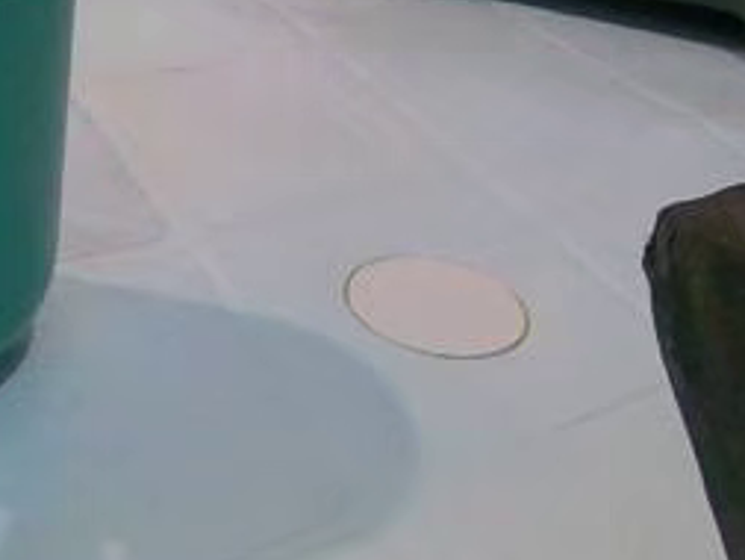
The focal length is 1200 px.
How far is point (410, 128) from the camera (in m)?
0.412
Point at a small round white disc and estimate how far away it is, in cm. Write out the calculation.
Location: (425, 305)
Edges: (345, 285), (528, 331)
Size in pixels = √((528 - 345)² + (331 - 285)²) = 189 px
Actual size ≈ 4.8 cm
Depth = focal length × actual size / size in pixels = 1200 × 4.8 / 189 = 30.5 cm
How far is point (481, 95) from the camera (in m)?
0.446
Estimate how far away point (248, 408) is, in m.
0.266
